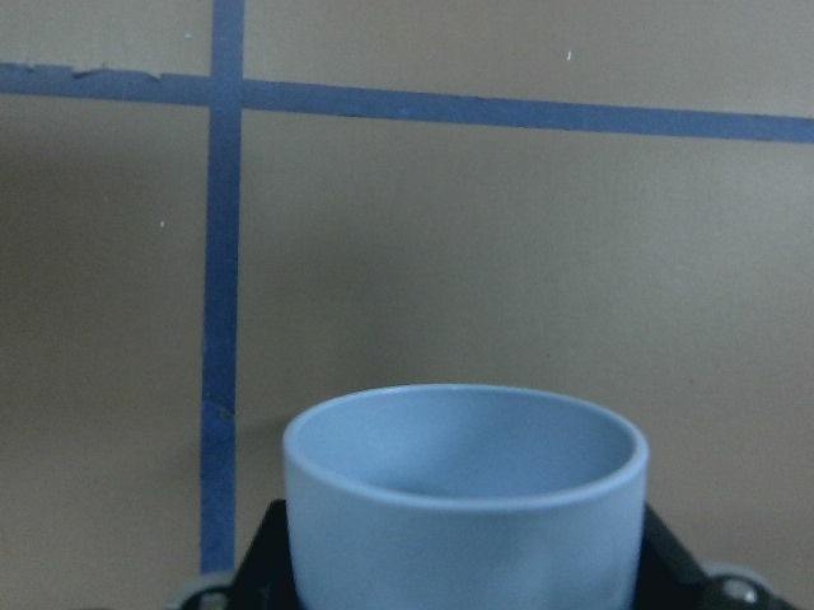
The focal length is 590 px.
the cup @ (400,530) distance (gripper tips) = 5 cm
